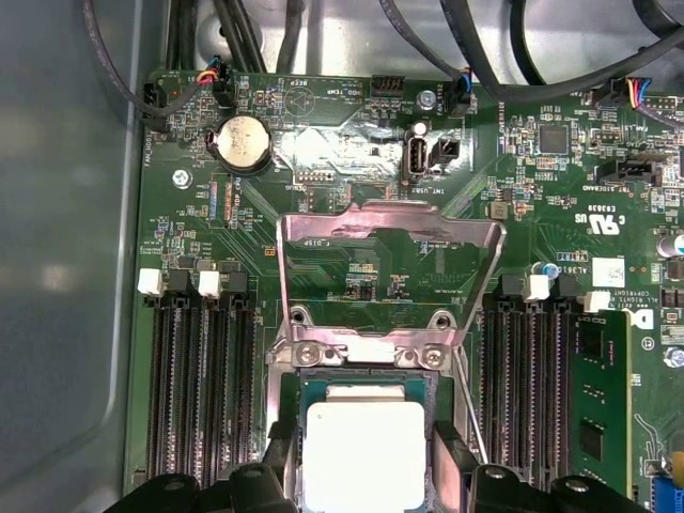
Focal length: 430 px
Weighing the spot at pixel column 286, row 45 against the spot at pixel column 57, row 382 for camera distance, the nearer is the spot at pixel column 57, row 382.
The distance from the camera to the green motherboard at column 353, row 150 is 166 millimetres.
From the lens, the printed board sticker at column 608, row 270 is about 166 millimetres away.
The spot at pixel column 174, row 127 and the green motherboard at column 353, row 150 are 70 millimetres apart.
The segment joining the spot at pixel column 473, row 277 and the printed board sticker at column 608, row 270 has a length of 54 millimetres.
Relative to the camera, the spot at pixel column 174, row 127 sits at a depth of 165 millimetres.
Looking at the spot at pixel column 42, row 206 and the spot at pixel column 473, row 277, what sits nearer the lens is the spot at pixel column 42, row 206.
